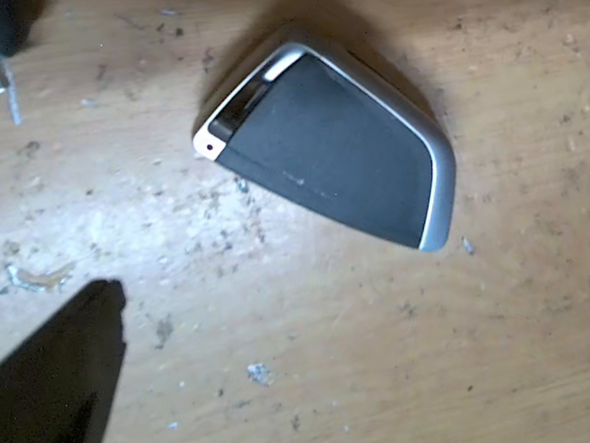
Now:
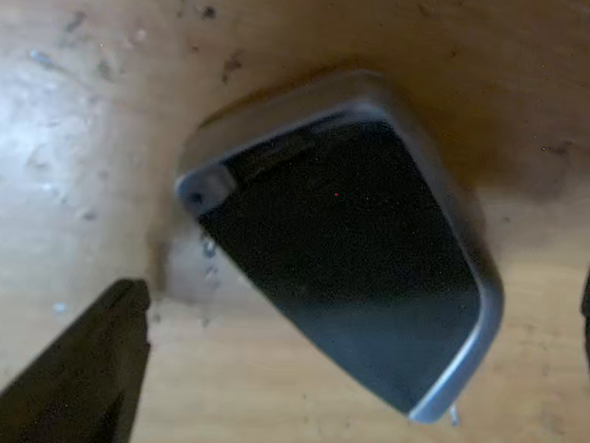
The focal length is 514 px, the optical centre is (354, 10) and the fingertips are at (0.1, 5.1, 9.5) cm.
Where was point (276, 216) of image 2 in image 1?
[265, 142]
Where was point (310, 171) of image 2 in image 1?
[271, 104]
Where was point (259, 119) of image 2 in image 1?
[231, 84]
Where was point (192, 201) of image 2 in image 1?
[207, 151]
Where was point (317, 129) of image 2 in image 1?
[267, 74]
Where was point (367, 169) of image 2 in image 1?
[309, 89]
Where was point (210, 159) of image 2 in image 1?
[206, 121]
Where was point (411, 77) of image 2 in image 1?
[329, 18]
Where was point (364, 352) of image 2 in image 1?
[370, 216]
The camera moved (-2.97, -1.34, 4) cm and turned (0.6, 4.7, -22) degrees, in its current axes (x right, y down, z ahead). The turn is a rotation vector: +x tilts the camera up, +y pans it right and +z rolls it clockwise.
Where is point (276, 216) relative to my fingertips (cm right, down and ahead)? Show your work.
In image 1: (265, 142)
Lens distortion: small
Without the rotation = (265, 142) rotated by (-0.6, -4.7, 22) degrees = (176, 98)
Shift in y = 98 − 216 = -118 px
Pixels from centre = 98 − 10 = 88 px
Depth = (focal length × move down − pixels from centre × move ahead) ÷ shift = (514 × (-1.34) − 88 × 4) ÷ (-118) = (-688.76 − 352) ÷ (-118) = -1040.76 ÷ (-118) = 8.8 cm
Right of the camera ≈ -1.3 cm
Down from the camera ≈ 3.3 cm
Offset = (right, down, depth) − fingertips = (-1.3, 3.3, 8.8) − (0.1, 5.1, 9.5) = (-1.4, -1.8, -0.7) cm
If I closed now, would that point be between the fingertips? no
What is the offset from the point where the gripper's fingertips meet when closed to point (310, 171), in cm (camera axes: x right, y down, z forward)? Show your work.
In image 1: (271, 104)
Lens distortion: small
Without the rotation = (271, 104) rotated by (-0.6, -4.7, 22) degrees = (197, 64)
Shift in x = 197 − 310 = -113 px
Pixels from centre = 197 − 354 = -157 px
Depth = (focal length × move right − pixels from centre × move ahead) ÷ shift = (514 × (-2.97) − (-157) × 4) ÷ (-113) = (-1526.58 − (-628)) ÷ (-113) = -898.58 ÷ (-113) = 8.0 cm
Right of the camera ≈ -0.7 cm
Down from the camera ≈ 2.3 cm
Offset = (right, down, depth) − fingertips = (-0.7, 2.3, 8.0) − (0.1, 5.1, 9.5) = (-0.8, -2.8, -1.5) cm
If I closed now, would that point be between the fingertips? no
